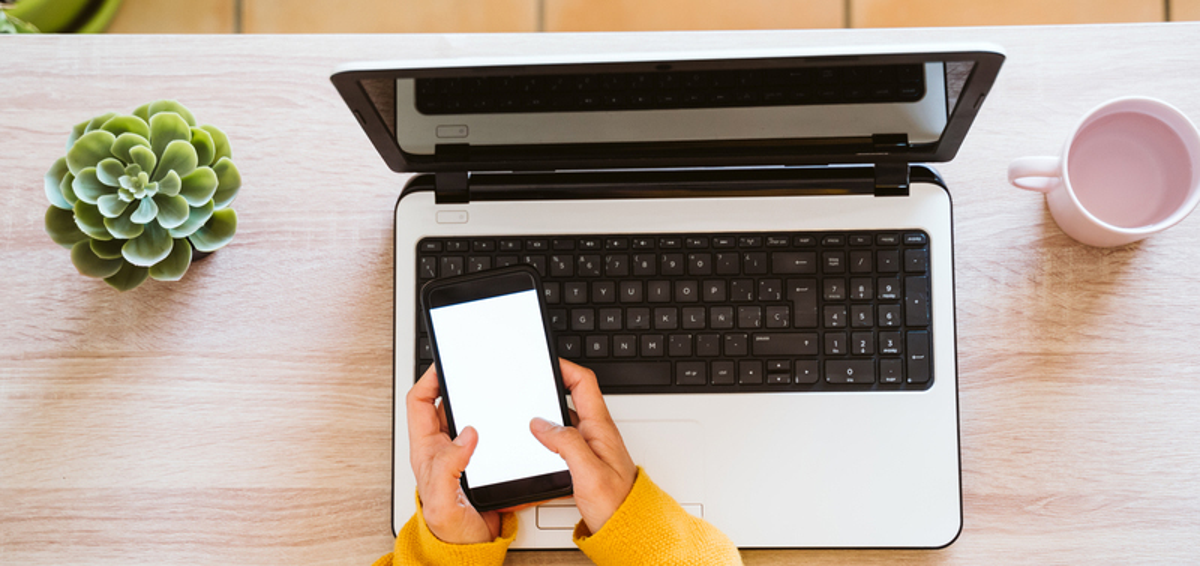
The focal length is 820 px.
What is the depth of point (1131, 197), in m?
0.520
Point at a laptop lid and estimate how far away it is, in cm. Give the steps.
Pixel: (674, 108)
Endpoints: (354, 113), (984, 95)
Apparent size = sqrt((984 - 354)^2 + (113 - 95)^2) = 630 px
Physical size ≈ 37.8 cm
Depth = focal length * physical size / apparent size = 820 * 37.8 / 630 = 49.2 cm
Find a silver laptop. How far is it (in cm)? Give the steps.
Pixel: (711, 266)
Endpoints: (342, 68), (954, 401)
Apparent size = sqrt((954 - 342)^2 + (401 - 68)^2) = 697 px
Physical size ≈ 43.4 cm
Depth = focal length * physical size / apparent size = 820 * 43.4 / 697 = 51.1 cm
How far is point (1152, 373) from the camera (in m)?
0.529
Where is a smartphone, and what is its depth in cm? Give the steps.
Pixel: (500, 383)
Endpoints: (479, 275), (521, 503)
Apparent size = sqrt((521 - 479)^2 + (503 - 275)^2) = 232 px
Physical size ≈ 14.3 cm
Depth = focal length * physical size / apparent size = 820 * 14.3 / 232 = 50.5 cm
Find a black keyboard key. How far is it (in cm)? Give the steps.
Pixel: (630, 373)
Endpoints: (587, 367), (669, 374)
Apparent size = sqrt((669 - 587)^2 + (374 - 367)^2) = 82 px
Physical size ≈ 5.2 cm
Depth = focal length * physical size / apparent size = 820 * 5.2 / 82 = 52.0 cm
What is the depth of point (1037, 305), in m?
0.537
